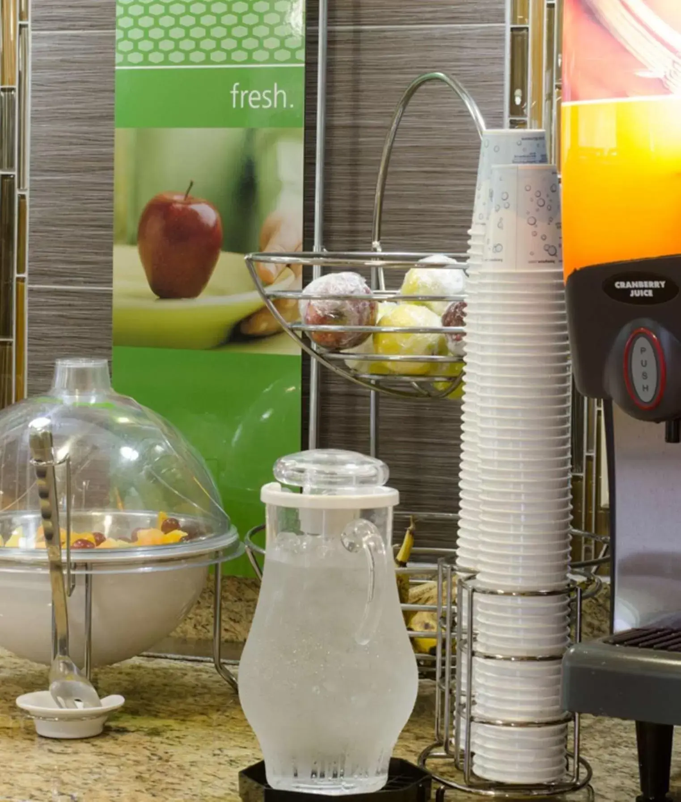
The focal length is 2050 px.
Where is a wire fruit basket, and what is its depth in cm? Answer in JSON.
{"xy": [375, 267], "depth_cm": 201.2}
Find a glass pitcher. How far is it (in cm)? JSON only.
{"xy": [328, 630], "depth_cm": 161.6}
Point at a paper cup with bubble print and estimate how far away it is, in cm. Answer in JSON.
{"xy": [488, 159], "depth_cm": 169.7}
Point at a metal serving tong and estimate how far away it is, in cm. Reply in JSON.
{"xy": [62, 663], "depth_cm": 184.9}
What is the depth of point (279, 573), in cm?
163.1
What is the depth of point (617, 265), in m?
1.567
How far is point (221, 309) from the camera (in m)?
2.200
